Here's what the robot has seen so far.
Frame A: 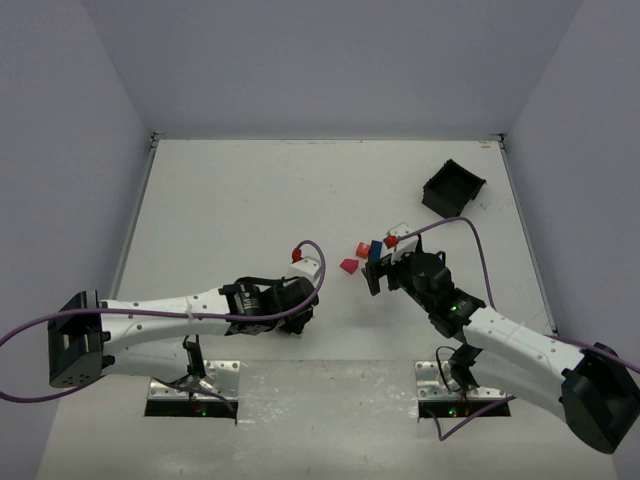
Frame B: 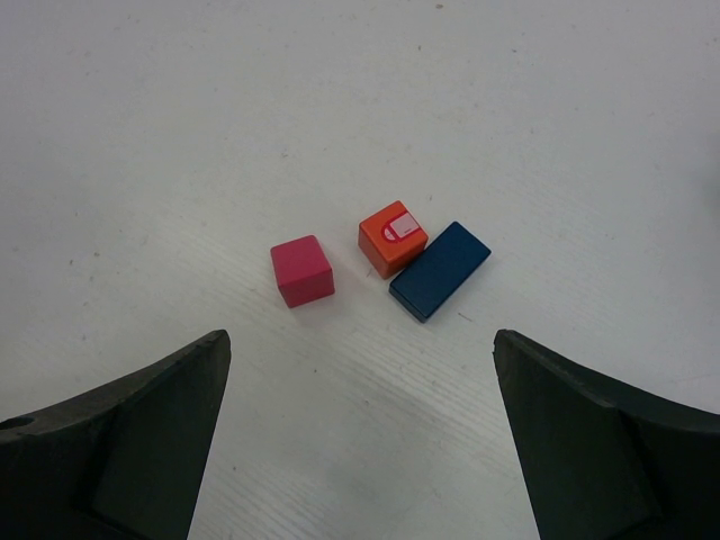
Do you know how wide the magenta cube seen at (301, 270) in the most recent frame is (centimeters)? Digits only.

2.9

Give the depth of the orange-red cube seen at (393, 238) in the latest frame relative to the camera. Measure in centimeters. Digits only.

24.7

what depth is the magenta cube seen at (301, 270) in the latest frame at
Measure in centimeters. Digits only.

23.5

